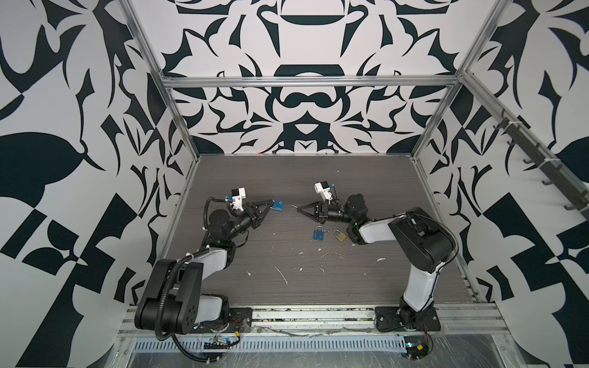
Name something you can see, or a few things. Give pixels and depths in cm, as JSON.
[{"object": "brass padlock", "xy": [341, 236], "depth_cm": 94.7}, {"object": "white slotted cable duct", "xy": [312, 344], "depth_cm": 71.9}]
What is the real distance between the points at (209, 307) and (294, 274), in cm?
34.2
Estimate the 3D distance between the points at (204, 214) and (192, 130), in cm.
67.2
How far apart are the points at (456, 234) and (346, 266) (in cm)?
50.3
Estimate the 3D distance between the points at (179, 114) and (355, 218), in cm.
90.1
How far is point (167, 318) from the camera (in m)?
0.419
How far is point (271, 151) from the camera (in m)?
1.282
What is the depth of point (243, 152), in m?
1.282
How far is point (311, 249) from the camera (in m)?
0.916
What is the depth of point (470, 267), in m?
0.921
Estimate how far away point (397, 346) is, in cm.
71.9
